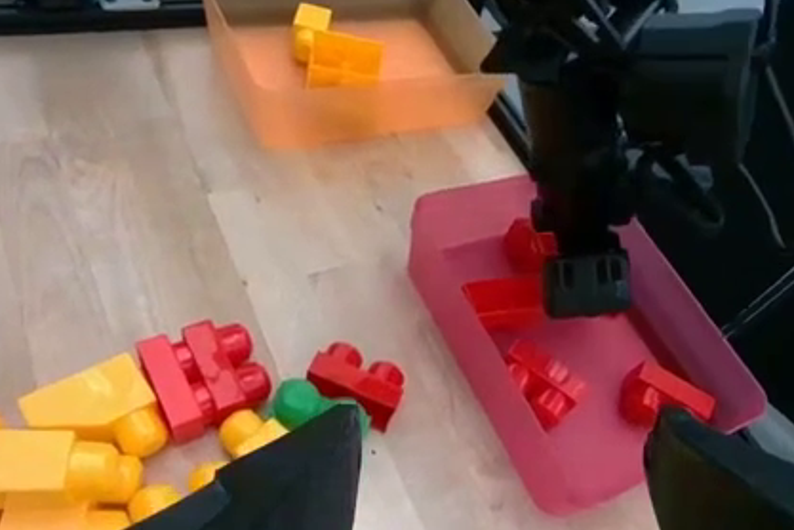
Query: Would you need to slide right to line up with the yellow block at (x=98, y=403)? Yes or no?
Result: no
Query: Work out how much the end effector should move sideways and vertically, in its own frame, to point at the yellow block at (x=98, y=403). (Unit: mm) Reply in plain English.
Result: Shift 217 mm left and 115 mm down.
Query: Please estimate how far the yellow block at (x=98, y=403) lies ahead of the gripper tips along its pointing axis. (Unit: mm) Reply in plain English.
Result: 222 mm forward.
